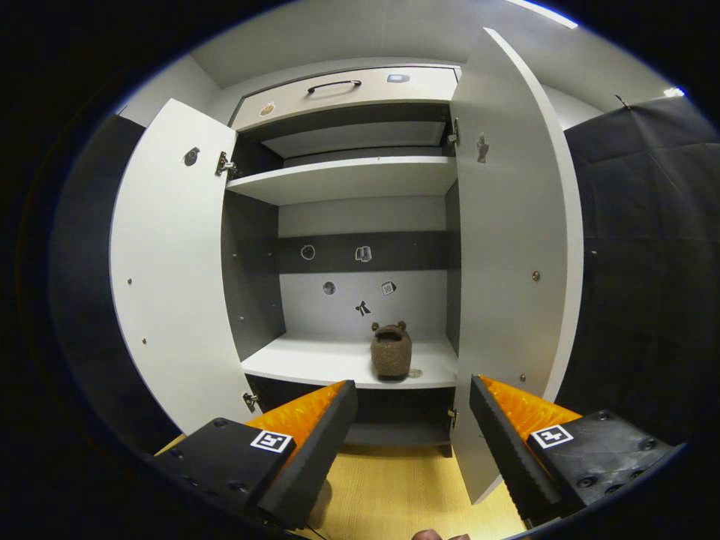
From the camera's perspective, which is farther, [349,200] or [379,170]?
[349,200]

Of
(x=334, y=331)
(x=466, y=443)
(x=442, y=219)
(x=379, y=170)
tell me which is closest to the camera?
(x=466, y=443)

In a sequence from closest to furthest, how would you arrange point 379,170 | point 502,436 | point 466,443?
point 502,436 → point 466,443 → point 379,170

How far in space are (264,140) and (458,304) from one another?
0.669 meters

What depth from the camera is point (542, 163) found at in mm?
119

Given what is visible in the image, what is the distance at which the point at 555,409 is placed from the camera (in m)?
0.062

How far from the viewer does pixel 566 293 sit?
10.7cm

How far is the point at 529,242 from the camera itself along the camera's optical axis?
154 mm

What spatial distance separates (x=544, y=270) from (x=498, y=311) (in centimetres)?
9.9

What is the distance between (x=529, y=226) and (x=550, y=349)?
11.1 cm

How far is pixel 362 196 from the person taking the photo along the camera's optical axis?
0.648 meters

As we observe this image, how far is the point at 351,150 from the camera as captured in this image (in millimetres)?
668

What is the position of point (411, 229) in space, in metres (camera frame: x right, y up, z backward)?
(0.142, 0.132, -0.657)

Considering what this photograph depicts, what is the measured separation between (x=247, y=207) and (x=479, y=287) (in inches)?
22.30

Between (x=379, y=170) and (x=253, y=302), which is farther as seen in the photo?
(x=253, y=302)

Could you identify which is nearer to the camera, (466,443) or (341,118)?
(466,443)

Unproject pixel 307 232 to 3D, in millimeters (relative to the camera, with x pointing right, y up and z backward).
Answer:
(-163, 130, -716)

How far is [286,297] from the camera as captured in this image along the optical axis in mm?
743

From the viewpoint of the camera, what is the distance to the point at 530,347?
0.145m

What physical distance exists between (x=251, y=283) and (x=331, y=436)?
565 millimetres

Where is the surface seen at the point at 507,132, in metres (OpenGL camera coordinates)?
(0.131, 0.154, -0.161)

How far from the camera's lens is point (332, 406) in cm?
10.7

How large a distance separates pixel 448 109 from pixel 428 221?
35.9cm
